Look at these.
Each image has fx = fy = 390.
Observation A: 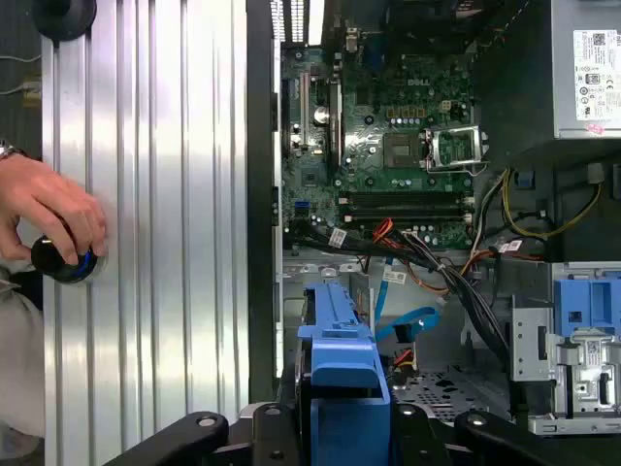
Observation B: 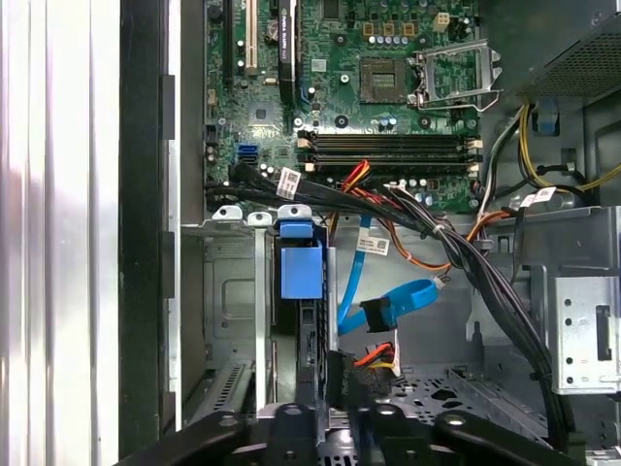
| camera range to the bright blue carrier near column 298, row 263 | 198 millimetres |
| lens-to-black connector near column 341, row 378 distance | 164 millimetres |
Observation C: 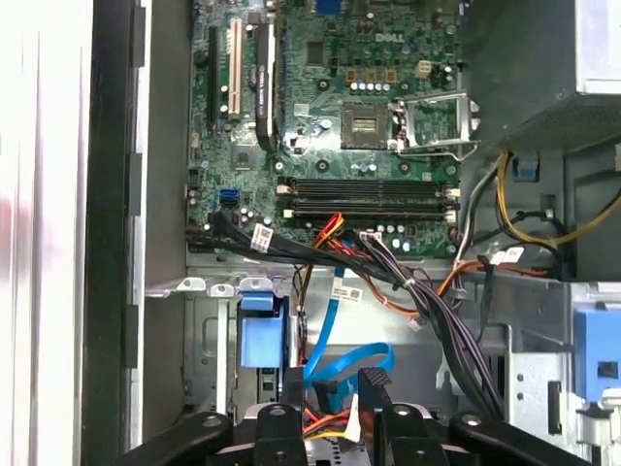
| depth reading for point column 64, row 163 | 362 millimetres |
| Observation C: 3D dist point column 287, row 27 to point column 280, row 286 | 259 millimetres |
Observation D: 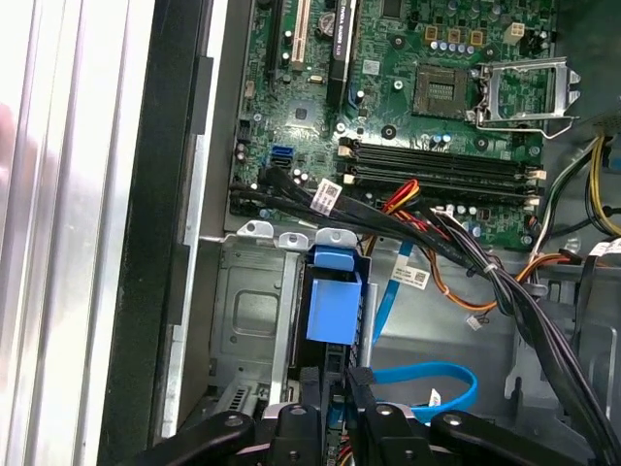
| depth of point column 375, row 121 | 309 millimetres |
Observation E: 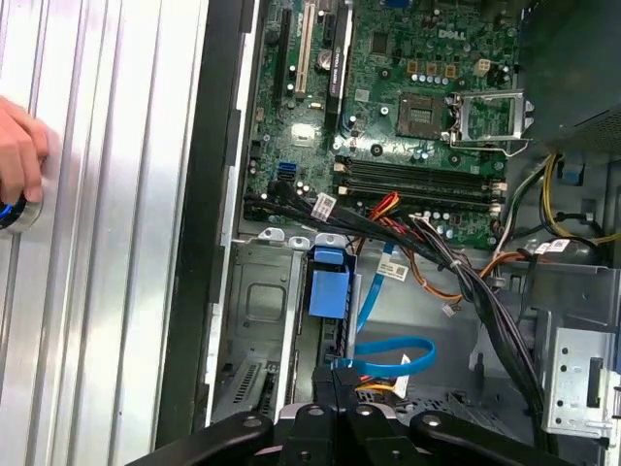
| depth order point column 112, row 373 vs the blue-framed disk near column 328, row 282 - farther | point column 112, row 373 |
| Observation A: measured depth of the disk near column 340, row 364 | 112 millimetres |
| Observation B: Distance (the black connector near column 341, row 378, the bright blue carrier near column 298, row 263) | 61 millimetres |
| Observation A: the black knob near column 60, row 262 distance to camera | 423 millimetres |
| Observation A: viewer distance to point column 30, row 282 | 784 millimetres |
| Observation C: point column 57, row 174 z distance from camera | 361 millimetres |
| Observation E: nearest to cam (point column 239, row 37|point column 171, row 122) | point column 239, row 37 |
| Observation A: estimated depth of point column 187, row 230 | 481 millimetres |
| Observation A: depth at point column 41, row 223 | 399 millimetres |
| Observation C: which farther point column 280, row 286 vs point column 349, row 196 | point column 349, row 196 |
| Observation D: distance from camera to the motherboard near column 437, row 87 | 310 millimetres |
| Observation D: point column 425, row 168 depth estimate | 300 millimetres |
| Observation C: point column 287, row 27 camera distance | 355 millimetres |
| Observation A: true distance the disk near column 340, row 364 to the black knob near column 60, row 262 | 421 millimetres |
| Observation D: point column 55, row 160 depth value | 325 millimetres |
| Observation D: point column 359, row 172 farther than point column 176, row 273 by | 147 millimetres |
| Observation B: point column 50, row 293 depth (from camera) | 348 millimetres |
